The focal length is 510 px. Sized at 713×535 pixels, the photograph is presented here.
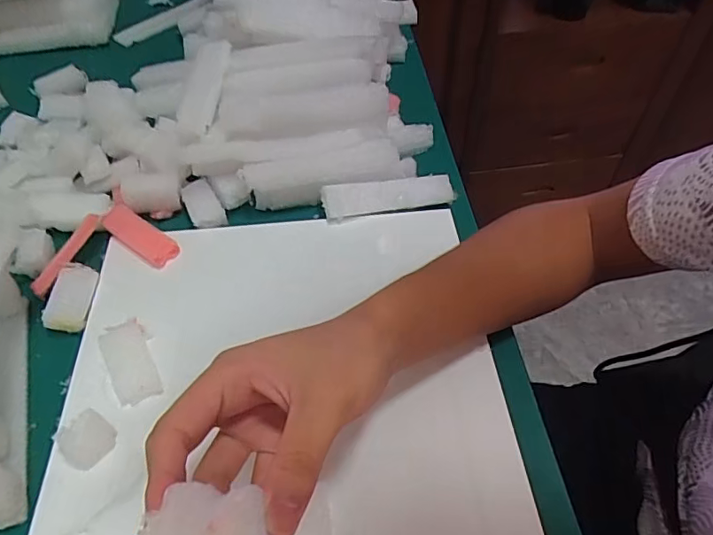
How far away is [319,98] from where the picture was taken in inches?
18.18

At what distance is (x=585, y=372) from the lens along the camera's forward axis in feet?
3.75

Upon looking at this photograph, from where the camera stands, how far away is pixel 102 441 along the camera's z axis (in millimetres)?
329

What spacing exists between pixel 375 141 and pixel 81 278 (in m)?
0.27

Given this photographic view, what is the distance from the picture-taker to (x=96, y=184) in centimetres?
46.4

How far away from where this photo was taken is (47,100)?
1.798 ft

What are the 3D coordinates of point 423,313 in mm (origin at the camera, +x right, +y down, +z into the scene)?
(41, 28, 312)

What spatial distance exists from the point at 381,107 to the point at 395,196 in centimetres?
9.0

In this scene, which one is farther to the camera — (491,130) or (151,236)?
(491,130)

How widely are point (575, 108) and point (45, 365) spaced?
1048 millimetres

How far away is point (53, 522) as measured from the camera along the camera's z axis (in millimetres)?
304

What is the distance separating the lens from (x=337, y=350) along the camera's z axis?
0.26 meters

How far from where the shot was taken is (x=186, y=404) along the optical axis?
0.23 m

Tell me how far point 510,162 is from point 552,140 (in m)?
0.10

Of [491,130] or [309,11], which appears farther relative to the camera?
[491,130]

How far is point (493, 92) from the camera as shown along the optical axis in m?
0.97

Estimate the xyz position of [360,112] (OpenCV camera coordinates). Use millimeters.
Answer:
(3, -141, 469)

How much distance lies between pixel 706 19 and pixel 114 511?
3.819 ft

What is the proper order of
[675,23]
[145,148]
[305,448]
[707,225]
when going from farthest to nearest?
[675,23], [145,148], [707,225], [305,448]

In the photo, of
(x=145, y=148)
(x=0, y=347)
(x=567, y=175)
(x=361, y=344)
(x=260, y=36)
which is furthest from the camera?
(x=567, y=175)

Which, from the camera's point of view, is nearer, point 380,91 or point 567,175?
point 380,91

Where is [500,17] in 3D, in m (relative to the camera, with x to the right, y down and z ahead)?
(0.287, -0.497, 1.021)

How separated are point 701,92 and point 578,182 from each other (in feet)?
0.97
